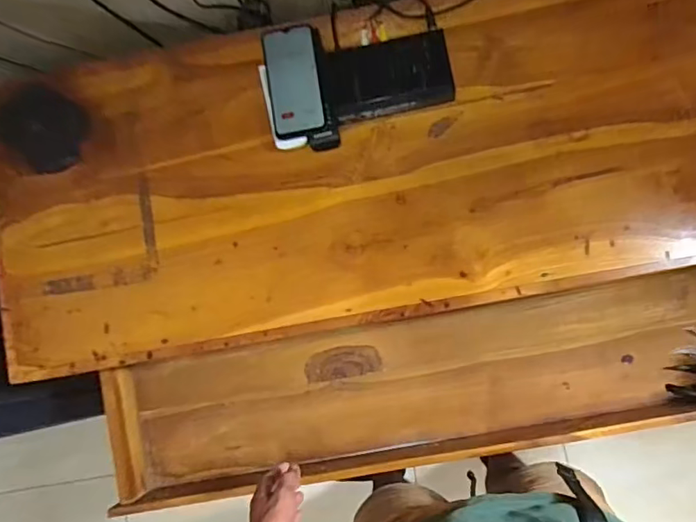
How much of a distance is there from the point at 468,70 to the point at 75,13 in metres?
0.561

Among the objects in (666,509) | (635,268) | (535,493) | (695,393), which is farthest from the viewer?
(666,509)

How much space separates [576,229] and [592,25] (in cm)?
29.2

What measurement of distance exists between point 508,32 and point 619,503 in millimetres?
1234

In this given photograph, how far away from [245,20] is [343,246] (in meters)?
0.387

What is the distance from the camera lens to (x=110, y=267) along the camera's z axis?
79.0 centimetres

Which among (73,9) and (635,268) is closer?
(635,268)

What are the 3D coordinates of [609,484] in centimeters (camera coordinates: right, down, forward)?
(69.9, 59.8, 130.2)

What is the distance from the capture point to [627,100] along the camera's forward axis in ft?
2.233

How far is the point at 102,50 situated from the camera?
0.867m

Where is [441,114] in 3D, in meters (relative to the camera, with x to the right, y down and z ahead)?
(0.134, -0.205, 0.718)

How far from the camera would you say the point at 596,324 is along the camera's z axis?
2.522 ft

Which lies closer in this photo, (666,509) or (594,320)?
(594,320)

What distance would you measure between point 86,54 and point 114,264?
34.2cm

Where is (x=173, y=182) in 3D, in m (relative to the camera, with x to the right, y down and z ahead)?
(-0.250, -0.113, 0.786)

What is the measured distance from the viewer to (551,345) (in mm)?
782

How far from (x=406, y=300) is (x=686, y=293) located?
1.499ft

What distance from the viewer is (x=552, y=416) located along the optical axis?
801 mm

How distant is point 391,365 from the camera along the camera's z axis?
2.717 feet

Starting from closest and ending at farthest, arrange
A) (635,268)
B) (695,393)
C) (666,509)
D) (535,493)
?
(535,493), (635,268), (695,393), (666,509)

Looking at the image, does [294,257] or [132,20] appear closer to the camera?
[294,257]

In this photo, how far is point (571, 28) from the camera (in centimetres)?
70.6

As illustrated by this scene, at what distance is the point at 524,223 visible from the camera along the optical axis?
27.49 inches
